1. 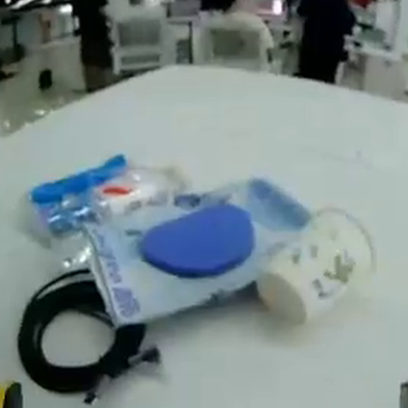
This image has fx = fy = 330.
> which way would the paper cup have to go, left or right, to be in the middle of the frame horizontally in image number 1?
Left.
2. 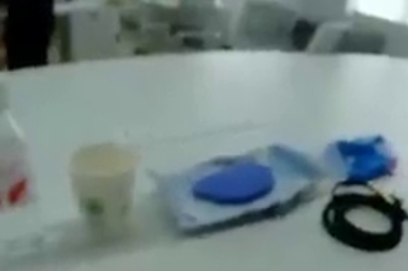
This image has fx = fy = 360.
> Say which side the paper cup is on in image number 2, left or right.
Left.
